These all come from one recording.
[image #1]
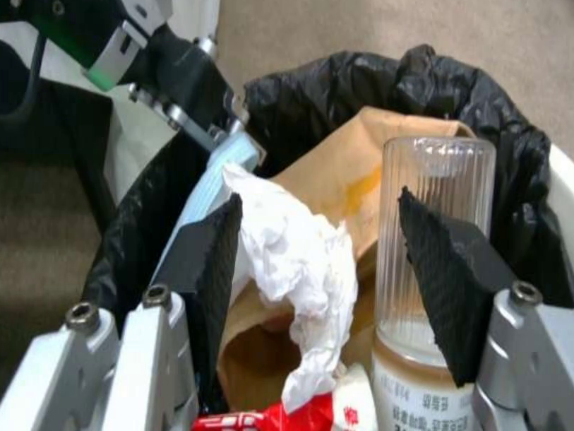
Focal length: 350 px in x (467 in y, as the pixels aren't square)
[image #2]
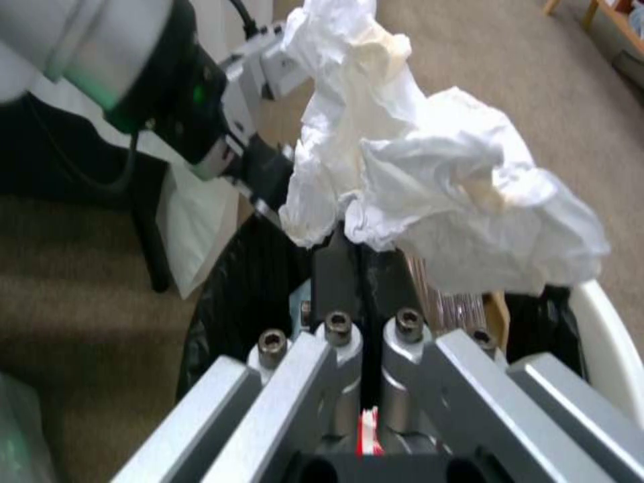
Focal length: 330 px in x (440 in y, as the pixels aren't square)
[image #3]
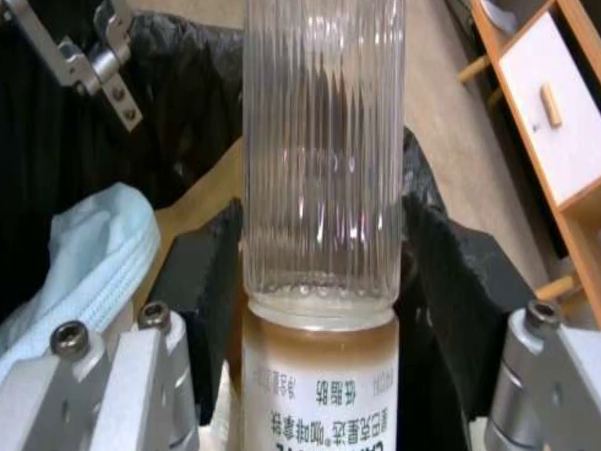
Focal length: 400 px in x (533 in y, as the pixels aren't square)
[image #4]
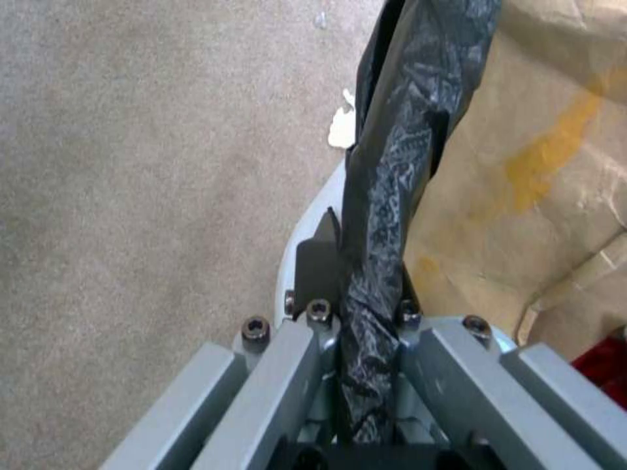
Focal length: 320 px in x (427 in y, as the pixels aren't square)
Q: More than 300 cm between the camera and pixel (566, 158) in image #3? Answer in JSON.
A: {"result": false}
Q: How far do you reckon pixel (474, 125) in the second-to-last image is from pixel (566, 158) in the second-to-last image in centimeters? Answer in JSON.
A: {"result_cm": 34.7}
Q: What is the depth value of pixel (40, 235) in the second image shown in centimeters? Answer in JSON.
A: {"result_cm": 58.5}
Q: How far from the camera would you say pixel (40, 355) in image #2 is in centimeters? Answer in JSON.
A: {"result_cm": 49.9}
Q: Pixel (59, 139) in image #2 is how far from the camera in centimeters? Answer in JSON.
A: {"result_cm": 37.5}
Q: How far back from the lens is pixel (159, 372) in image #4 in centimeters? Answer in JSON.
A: {"result_cm": 38.8}
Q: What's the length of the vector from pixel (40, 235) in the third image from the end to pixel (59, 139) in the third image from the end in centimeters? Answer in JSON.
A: {"result_cm": 30.4}
